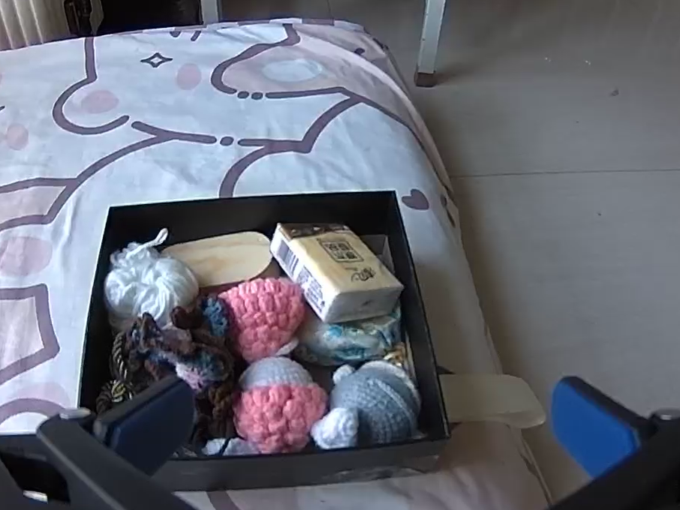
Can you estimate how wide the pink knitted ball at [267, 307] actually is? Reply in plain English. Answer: To fit around the pink knitted ball at [267, 307], the fingers should spread 4.5 cm.
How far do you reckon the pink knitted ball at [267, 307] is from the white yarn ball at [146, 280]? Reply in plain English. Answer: The segment joining the pink knitted ball at [267, 307] and the white yarn ball at [146, 280] has a length of 7.8 cm.
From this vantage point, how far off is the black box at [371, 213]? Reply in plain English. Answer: The photo places the black box at [371, 213] at a depth of 39.5 cm.
